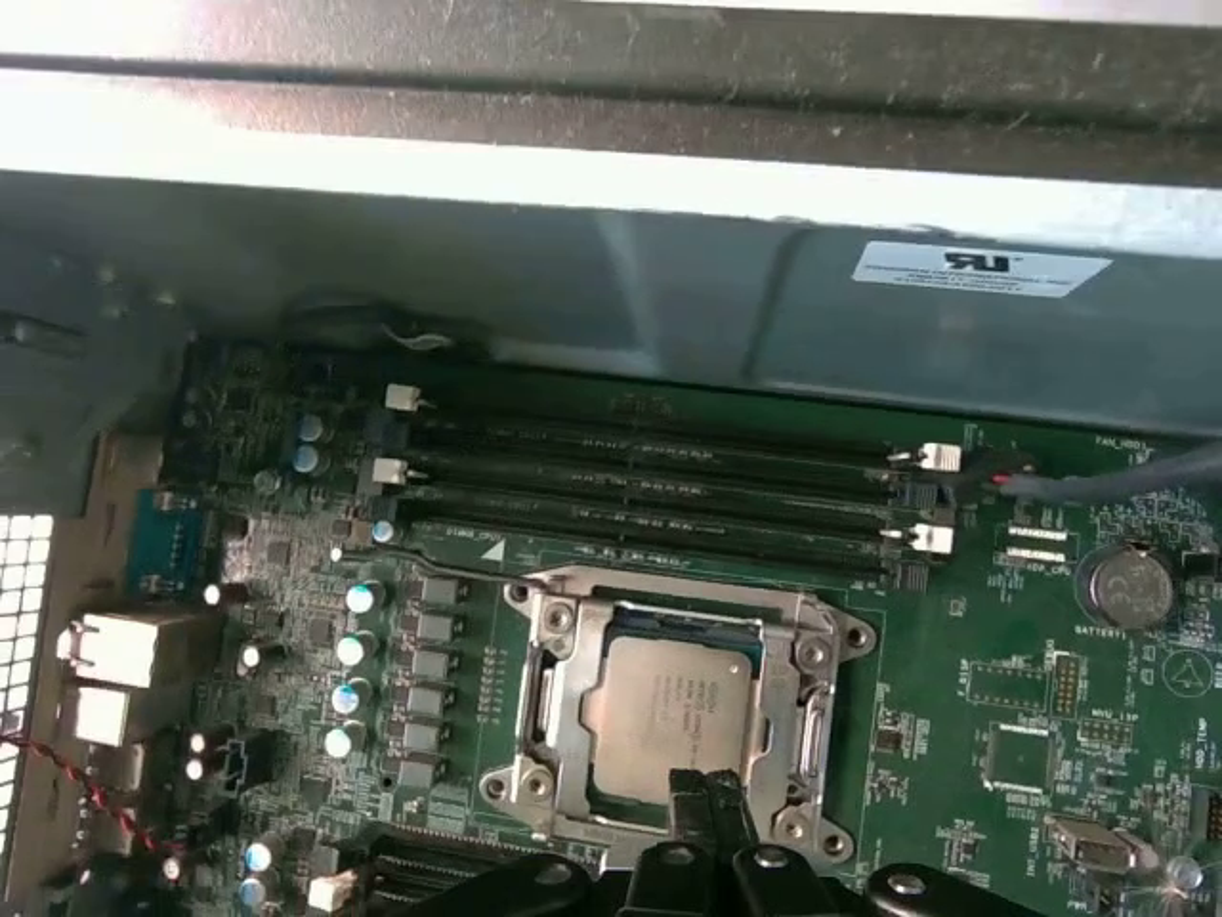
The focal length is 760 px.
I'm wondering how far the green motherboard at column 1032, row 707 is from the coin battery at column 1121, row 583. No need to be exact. 0.04 meters
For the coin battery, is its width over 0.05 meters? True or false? false
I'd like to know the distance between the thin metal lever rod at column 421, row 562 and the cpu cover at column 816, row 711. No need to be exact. 0.11 meters
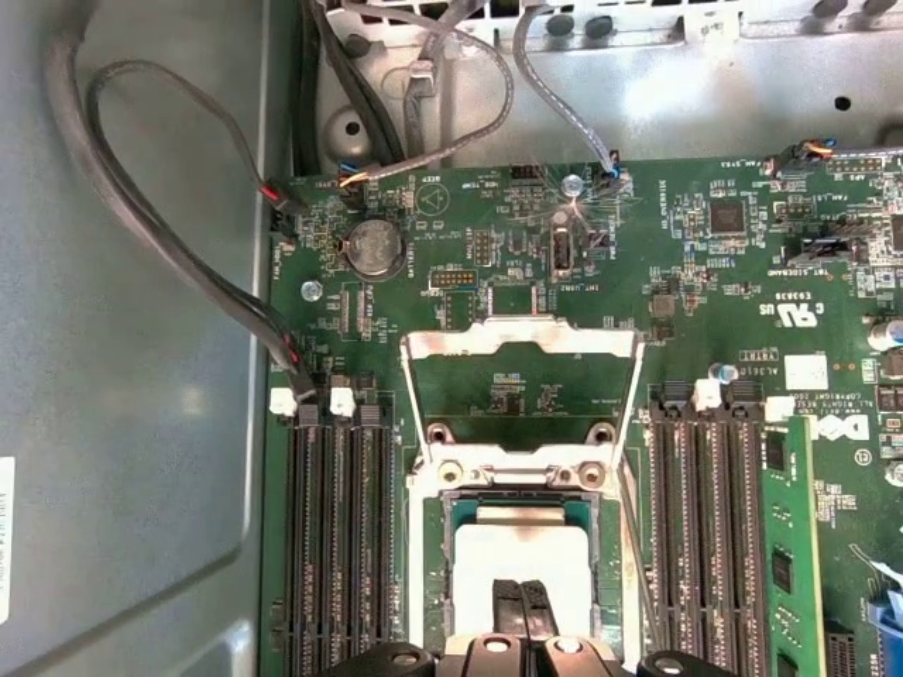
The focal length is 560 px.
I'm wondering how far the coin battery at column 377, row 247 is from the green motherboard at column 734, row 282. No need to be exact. 0.12 meters
